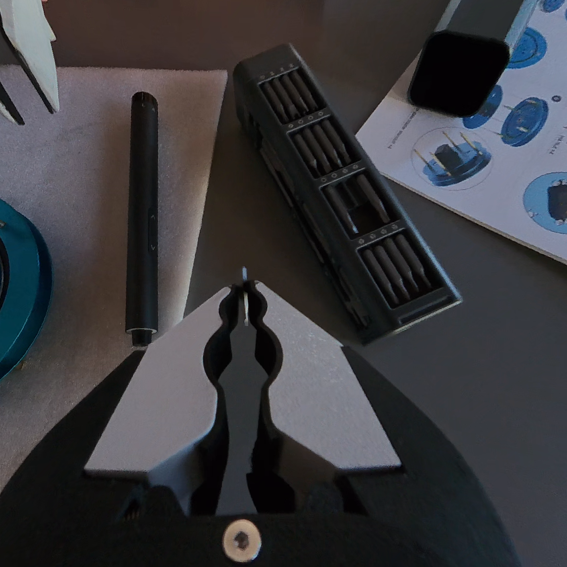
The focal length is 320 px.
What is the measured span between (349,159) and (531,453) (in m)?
0.167

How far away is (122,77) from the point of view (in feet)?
0.770

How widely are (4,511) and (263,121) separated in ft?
0.627

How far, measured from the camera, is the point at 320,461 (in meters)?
0.063

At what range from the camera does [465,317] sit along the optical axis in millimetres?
186

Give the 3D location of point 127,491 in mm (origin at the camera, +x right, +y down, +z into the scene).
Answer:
(-29, 39, 54)

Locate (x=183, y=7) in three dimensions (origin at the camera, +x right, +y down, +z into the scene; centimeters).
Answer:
(-8.0, -20.9, 26.5)

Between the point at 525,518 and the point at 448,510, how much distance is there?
0.142 m

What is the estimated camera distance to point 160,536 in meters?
0.045

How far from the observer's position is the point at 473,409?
169mm

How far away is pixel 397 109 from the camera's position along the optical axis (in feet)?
0.772

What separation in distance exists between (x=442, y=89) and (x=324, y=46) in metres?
0.091

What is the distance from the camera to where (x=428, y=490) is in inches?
2.38

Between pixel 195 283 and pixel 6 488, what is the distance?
138mm

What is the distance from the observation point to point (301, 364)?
89 mm

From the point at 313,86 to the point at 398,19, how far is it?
0.427 feet

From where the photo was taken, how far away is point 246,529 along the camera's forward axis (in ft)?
0.157

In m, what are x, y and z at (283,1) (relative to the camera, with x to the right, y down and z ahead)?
(-0.004, -0.209, 0.270)
